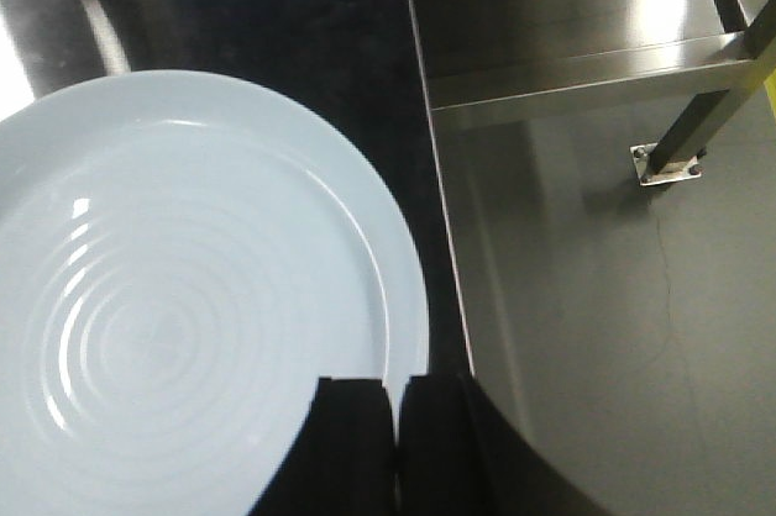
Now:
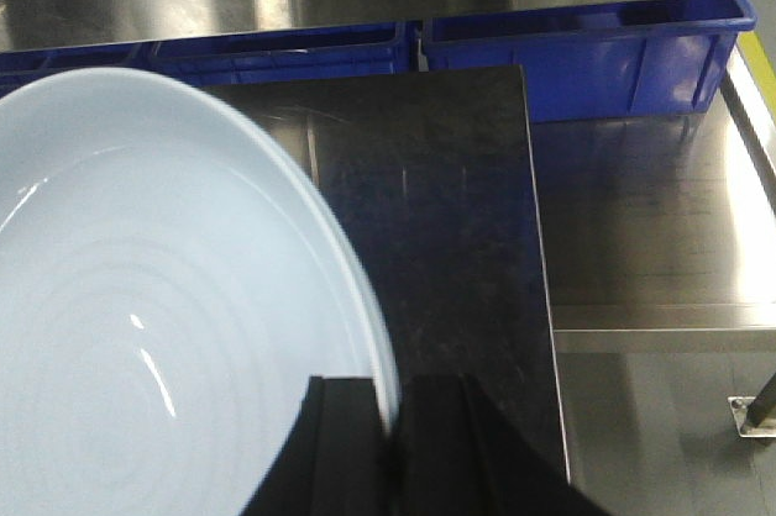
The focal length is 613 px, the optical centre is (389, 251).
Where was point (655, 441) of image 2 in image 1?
[559, 202]
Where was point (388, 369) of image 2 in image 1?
moved
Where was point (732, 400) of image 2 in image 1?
[634, 150]
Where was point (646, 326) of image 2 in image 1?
[550, 88]
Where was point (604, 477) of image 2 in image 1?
[513, 245]
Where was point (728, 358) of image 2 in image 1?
[629, 107]
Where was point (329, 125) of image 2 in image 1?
out of view
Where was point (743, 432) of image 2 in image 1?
[644, 181]
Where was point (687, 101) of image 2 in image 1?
out of view
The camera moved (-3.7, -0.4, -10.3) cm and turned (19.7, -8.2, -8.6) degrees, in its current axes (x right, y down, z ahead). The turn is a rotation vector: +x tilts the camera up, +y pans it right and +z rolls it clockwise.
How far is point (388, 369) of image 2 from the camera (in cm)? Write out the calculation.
In image 1: it moved, so can't triangulate
Depth: about 11.0 cm
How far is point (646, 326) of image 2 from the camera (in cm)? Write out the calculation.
In image 1: (550, 88)
Lens distortion: small
Corrected for the turn = (550, 88) rotated by (-19.7, 8.2, 8.6) degrees = (651, 333)
Disparity in y = 333 - 326 = 7 px, too small to triangulate
Depth: about 77.1 cm
